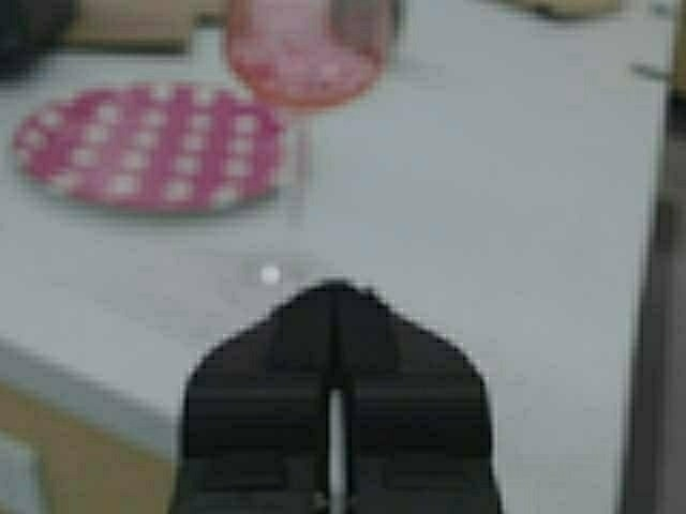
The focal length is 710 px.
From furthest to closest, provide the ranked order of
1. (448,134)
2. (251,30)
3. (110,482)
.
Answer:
(448,134) → (110,482) → (251,30)

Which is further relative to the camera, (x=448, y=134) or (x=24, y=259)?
(x=448, y=134)

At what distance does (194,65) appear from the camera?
0.701 meters

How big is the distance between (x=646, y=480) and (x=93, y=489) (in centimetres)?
126.3

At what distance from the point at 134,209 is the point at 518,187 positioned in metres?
0.287

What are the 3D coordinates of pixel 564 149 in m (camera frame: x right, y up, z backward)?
(0.194, 0.114, -0.621)

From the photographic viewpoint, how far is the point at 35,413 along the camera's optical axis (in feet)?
1.456

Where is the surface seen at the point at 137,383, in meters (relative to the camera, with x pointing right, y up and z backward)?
(-0.100, -0.051, -0.340)

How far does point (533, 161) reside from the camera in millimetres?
593

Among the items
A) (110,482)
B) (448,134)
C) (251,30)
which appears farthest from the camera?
(448,134)

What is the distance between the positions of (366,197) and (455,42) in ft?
1.440

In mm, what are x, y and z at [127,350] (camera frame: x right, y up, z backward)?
(-110, -37, -355)

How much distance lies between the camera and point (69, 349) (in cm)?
35.6

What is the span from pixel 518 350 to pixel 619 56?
65.2 centimetres

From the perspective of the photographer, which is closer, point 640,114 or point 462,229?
point 462,229

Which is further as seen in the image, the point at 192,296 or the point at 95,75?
the point at 95,75

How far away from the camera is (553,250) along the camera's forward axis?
0.474 m

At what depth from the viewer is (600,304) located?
42.6cm

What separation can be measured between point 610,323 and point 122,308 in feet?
0.908

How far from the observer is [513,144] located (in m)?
0.619

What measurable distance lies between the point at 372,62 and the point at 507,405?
178 millimetres

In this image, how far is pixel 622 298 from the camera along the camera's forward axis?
17.14 inches

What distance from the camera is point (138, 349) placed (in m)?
0.356
